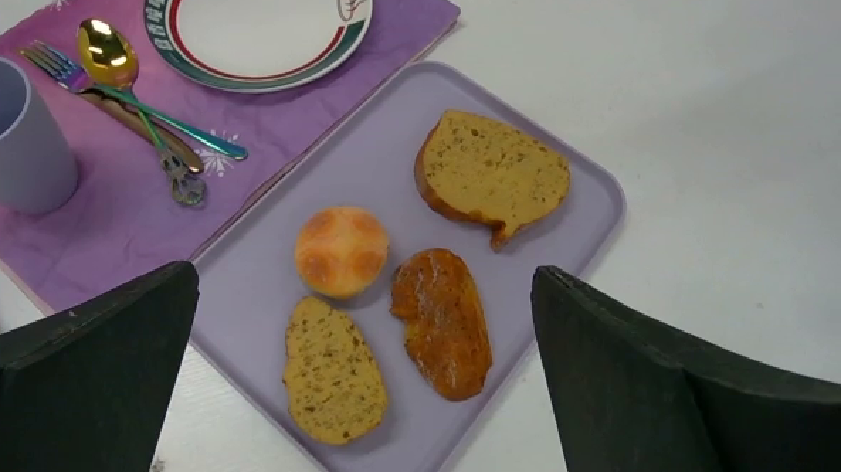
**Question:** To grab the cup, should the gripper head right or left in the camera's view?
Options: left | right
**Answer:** left

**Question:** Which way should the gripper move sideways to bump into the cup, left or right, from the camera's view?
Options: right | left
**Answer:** left

